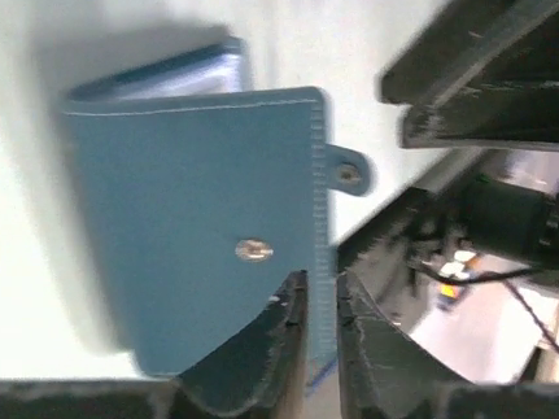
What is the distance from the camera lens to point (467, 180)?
0.45 metres

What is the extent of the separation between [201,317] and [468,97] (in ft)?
0.40

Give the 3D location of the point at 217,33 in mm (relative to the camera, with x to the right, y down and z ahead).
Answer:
(-22, -65, 209)

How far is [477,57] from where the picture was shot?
7.26 inches

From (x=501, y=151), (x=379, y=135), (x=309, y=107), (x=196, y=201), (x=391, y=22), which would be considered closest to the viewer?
(x=309, y=107)

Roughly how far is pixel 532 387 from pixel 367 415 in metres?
0.01

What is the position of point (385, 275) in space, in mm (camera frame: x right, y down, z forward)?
(74, 46, 382)

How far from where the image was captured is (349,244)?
1.124 ft

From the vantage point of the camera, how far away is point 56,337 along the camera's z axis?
0.616 feet

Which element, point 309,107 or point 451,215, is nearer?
point 309,107

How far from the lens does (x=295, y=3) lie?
0.24m

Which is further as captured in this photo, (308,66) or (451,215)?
(451,215)

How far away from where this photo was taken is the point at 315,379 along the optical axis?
1.102ft

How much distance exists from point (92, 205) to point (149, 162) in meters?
0.03

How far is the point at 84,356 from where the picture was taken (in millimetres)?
198

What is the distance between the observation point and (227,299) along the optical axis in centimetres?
19.4

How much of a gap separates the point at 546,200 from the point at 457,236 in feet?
0.25

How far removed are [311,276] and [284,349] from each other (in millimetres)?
88

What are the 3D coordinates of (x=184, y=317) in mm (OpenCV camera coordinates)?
(-32, 38, 198)

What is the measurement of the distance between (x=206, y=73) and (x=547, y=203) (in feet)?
1.07

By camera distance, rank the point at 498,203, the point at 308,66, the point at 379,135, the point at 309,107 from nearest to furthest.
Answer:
1. the point at 309,107
2. the point at 308,66
3. the point at 379,135
4. the point at 498,203

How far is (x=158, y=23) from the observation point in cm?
18.8

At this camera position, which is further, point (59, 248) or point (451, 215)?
point (451, 215)
